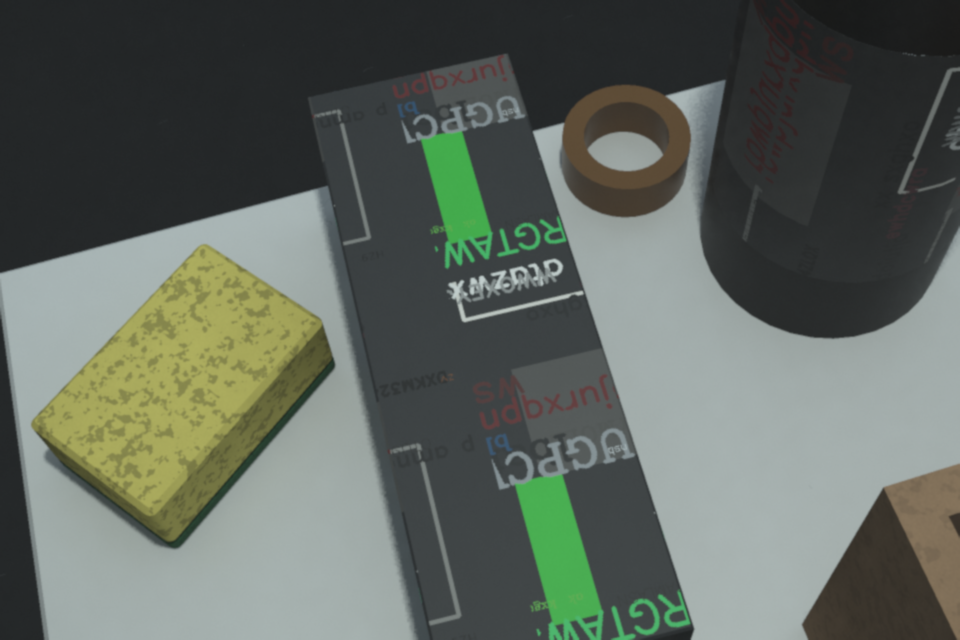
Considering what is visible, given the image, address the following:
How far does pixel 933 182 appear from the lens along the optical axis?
393mm

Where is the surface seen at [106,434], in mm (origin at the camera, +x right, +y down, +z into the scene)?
(-122, 37, 434)

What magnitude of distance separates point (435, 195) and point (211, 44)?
105.0 cm

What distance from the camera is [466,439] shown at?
0.388 metres

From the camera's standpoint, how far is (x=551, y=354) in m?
0.400

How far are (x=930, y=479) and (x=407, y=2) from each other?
1182mm

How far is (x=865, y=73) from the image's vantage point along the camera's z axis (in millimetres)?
352

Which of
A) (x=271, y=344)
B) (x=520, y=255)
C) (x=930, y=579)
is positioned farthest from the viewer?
(x=271, y=344)

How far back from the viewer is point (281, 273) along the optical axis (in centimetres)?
50.0

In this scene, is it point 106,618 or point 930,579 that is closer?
point 930,579

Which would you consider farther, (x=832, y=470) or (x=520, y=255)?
(x=832, y=470)

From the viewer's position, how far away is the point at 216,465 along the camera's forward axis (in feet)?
1.443

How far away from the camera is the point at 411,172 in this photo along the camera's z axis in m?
0.434

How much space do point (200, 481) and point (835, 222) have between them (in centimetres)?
22.0

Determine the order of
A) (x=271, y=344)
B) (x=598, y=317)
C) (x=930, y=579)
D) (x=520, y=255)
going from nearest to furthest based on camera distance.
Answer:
(x=930, y=579) → (x=520, y=255) → (x=271, y=344) → (x=598, y=317)

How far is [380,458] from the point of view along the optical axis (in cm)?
46.2

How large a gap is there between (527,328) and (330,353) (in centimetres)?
9.4

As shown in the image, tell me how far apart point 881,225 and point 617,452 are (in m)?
0.111

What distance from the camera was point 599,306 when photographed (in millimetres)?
487

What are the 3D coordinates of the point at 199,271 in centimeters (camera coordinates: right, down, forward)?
(-9.7, -1.7, 46.2)

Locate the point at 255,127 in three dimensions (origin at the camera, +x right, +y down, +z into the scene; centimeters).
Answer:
(-22.9, -19.6, 135.6)

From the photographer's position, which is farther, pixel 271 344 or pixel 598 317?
pixel 598 317

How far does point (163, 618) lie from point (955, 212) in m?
0.288
